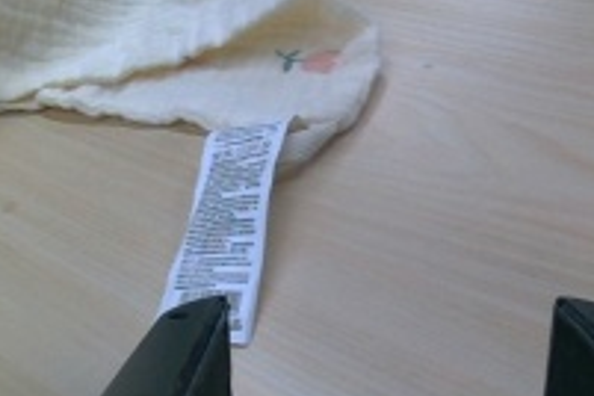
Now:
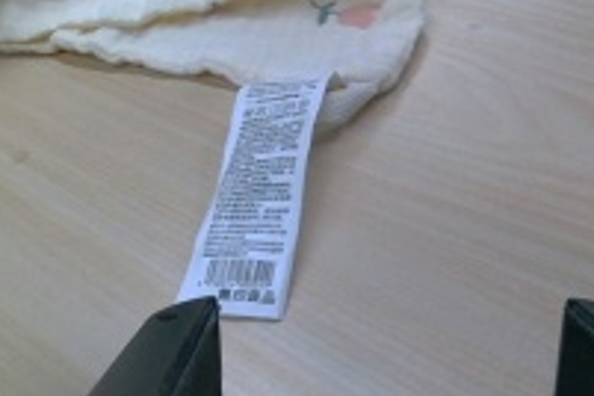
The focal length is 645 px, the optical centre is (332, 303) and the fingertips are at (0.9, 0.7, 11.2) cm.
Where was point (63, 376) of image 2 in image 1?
out of view
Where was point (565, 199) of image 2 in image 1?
[513, 221]
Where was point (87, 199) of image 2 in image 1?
[69, 243]
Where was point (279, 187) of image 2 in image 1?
[244, 222]
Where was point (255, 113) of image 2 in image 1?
[223, 156]
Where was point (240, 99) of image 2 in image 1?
[209, 143]
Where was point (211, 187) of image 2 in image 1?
[183, 225]
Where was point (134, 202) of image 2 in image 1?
[112, 243]
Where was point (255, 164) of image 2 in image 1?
[222, 202]
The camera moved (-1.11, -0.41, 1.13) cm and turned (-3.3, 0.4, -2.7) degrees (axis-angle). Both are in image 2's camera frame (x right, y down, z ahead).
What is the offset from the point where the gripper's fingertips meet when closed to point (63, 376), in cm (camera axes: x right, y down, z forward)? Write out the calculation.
In image 1: out of view, so can't triangulate
Depth by eye ~ 15.9 cm
Right of the camera = (x - centre x) * depth / focal length = (63 - 332) * 15.9 / 645 = -6.6 cm
Down from the camera = (y - centre y) * depth / focal length = (376 - 303) * 15.9 / 645 = 1.8 cm
From the fingertips = (right, down, depth) - fingertips = (-6.6, 1.8, 15.9) - (0.9, 0.7, 11.2) = (-7.5, 1.1, 4.7) cm
Between the fingers? no
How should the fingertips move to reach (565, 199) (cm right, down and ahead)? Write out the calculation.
In image 1: (513, 221)
Lens distortion: small
Corrected for the turn = (513, 221) rotated by (3.3, -0.4, 2.7) degrees = (514, 192)
Shift in x = 514 - 565 = -51 px
Pixels from centre = 514 - 332 = 182 px
Depth = (focal length * move right - pixels from centre * move ahead) / shift = (645 * (-1.11) - 182 * 1.13) / (-51) = (-715.95 - 205.66) / (-51) = -921.61 / (-51) = 18.1 cm
Right of the camera = (x - centre x) * depth / focal length = (565 - 332) * 18.1 / 645 = 6.5 cm
Down from the camera = (y - centre y) * depth / focal length = (199 - 303) * 18.1 / 645 = -2.9 cm
From the fingertips = (right, down, depth) - fingertips = (6.5, -2.9, 18.1) - (0.9, 0.7, 11.2) = (5.6, -3.6, 6.9) cm
Between the fingers? no
